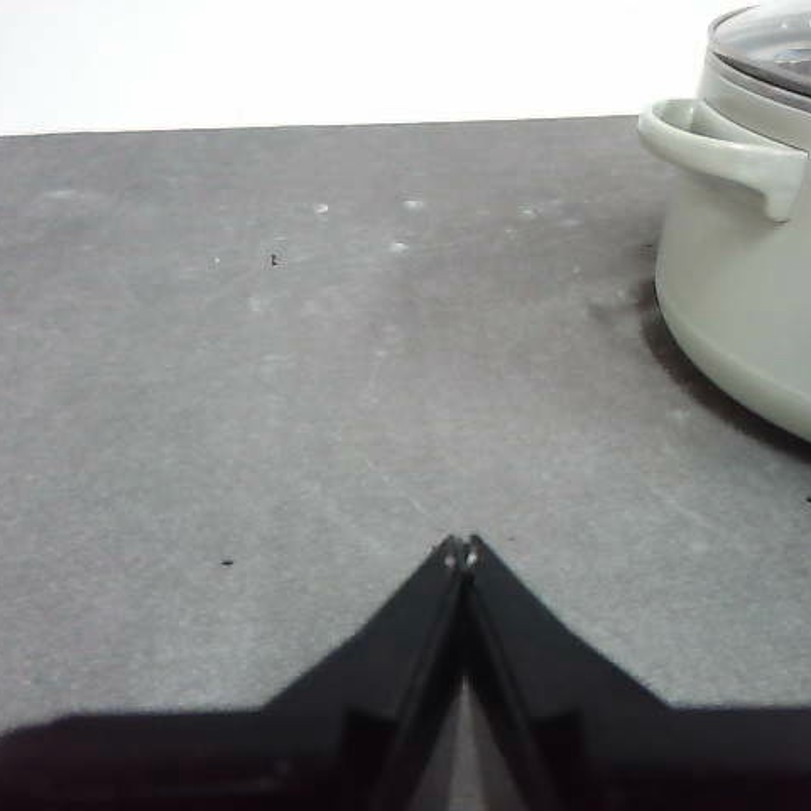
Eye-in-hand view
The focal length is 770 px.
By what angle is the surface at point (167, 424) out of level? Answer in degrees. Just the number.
0
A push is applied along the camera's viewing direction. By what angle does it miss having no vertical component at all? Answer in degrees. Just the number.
36
